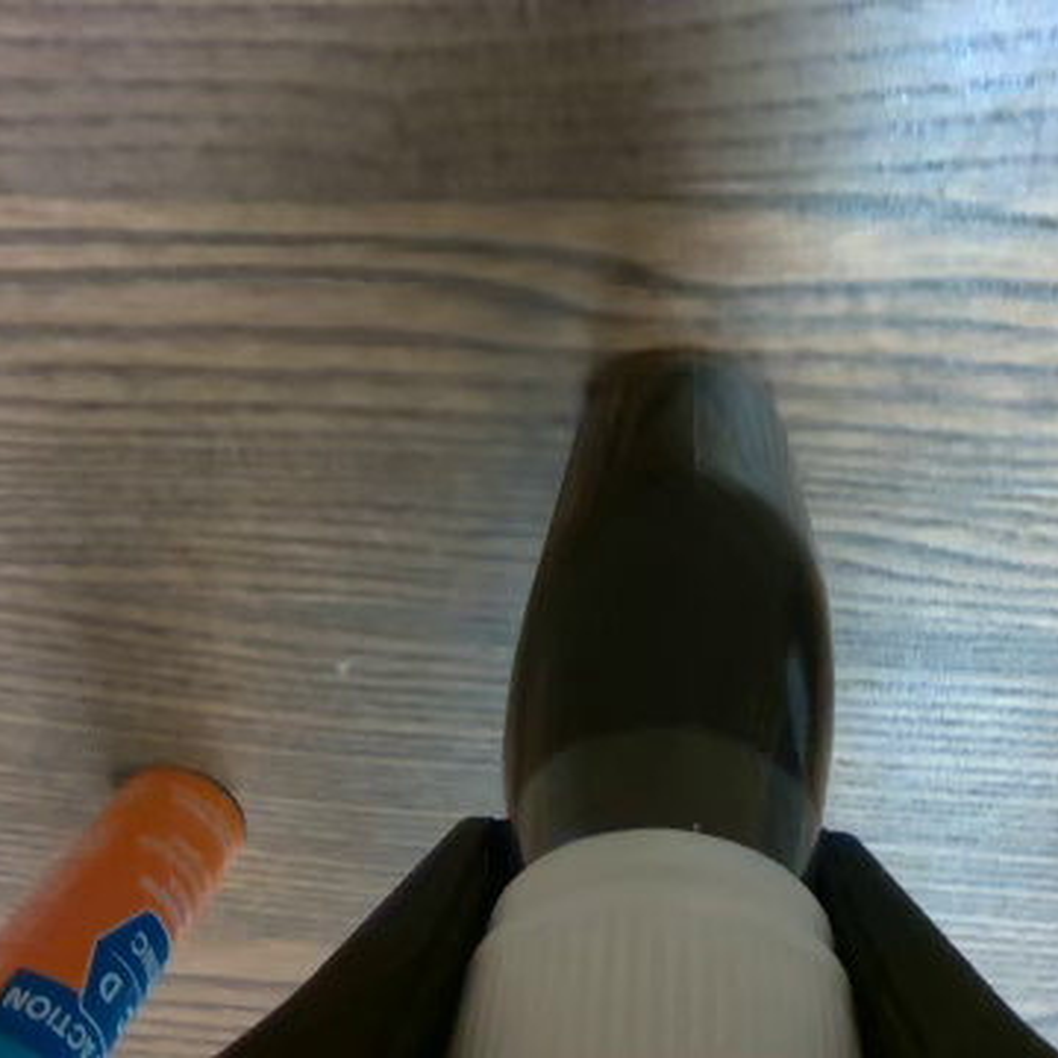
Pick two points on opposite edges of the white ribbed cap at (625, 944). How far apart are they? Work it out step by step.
Actual size ≈ 2.6 cm
Endpoints: (480, 944), (830, 944)
Size in pixels = 830 - 480 = 350 px
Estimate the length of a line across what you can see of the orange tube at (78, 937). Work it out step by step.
Actual size ≈ 2.6 cm
Endpoints: (31, 898), (146, 994)
Size in pixels = sqrt((146 - 31)^2 + (994 - 898)^2) = 150 px
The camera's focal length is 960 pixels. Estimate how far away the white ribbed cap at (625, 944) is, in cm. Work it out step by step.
Depth = focal length * actual size / size in pixels = 960 * 2.6 / 350 = 7.1 cm
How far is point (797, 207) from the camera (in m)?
0.136
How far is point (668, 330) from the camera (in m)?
0.146
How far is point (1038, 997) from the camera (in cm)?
20.0
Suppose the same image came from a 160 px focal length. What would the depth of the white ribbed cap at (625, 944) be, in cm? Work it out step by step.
Depth = focal length * actual size / size in pixels = 160 * 2.6 / 350 = 1.2 cm
